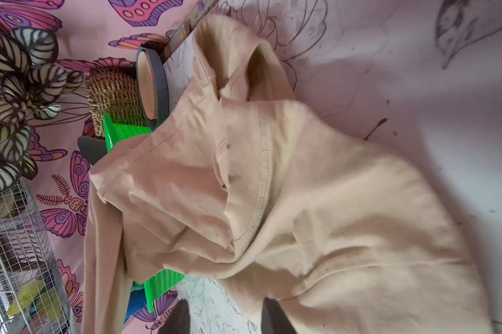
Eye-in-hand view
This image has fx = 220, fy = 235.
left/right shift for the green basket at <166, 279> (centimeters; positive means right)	-13
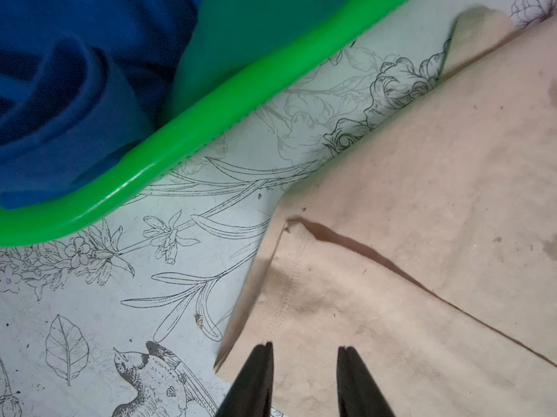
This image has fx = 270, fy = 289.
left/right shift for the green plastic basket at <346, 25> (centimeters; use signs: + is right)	+2
